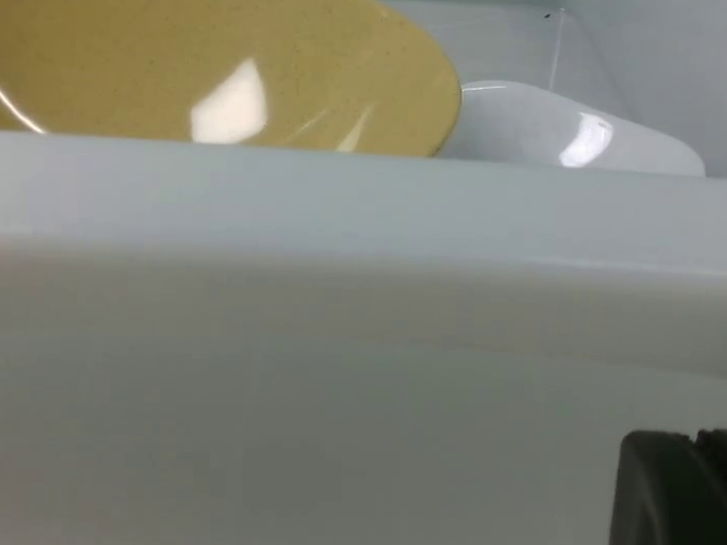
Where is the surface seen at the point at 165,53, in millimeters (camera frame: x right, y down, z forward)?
(-79, -88, 369)

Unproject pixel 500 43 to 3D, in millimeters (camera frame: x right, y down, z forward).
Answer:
(83, -139, 565)

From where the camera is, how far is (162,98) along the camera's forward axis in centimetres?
36.7

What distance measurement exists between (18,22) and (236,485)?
0.25 meters

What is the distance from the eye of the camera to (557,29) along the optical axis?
1.892 feet

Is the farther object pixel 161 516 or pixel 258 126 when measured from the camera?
pixel 258 126

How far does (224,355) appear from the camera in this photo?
0.517 feet

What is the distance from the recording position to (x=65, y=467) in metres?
0.19

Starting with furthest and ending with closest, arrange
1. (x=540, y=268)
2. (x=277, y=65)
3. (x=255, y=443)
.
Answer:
(x=277, y=65) → (x=255, y=443) → (x=540, y=268)

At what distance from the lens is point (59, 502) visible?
0.20 meters

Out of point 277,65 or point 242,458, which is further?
point 277,65

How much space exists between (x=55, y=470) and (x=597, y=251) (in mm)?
118

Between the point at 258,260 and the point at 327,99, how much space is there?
0.775 feet

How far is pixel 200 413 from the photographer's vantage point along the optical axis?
0.17 m

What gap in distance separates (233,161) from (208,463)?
0.244 ft

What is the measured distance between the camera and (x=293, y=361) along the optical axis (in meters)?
0.16

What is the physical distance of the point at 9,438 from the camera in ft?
0.58

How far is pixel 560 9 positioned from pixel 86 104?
13.24 inches

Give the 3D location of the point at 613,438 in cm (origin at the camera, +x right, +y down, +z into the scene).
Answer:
(4.6, 3.0, 17.3)

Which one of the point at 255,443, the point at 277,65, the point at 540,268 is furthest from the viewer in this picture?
the point at 277,65

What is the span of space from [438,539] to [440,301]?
96 millimetres

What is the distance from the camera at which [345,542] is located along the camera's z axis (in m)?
0.21
